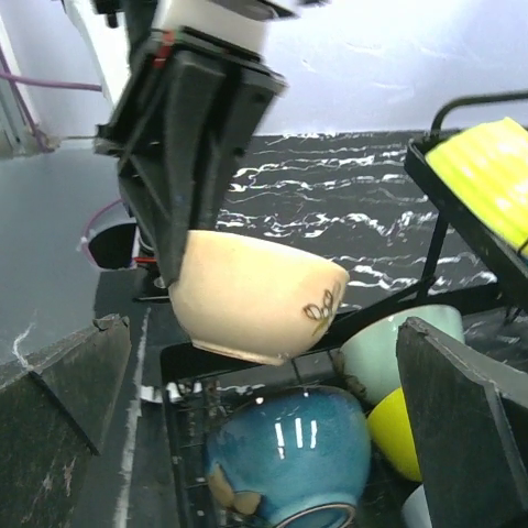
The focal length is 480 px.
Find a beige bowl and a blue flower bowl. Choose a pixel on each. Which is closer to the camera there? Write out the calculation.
Beige bowl: at (255, 290), depth ≈ 25.3 cm
Blue flower bowl: at (288, 451), depth ≈ 29.4 cm
Compare the depths: 25.3 < 29.4
Closer: beige bowl
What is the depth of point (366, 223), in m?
0.663
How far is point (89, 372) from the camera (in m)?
0.117
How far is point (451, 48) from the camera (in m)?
0.786
